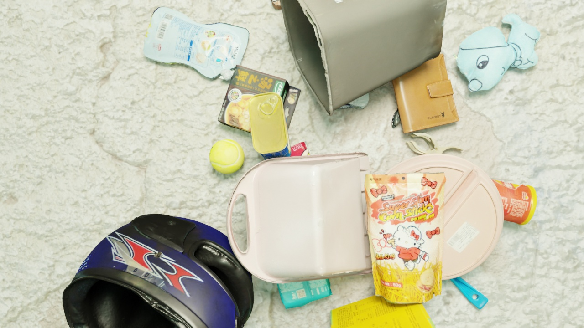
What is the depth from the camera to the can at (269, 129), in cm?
70.9
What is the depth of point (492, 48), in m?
0.736
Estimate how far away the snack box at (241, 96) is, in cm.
79.2
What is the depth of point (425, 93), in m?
0.753
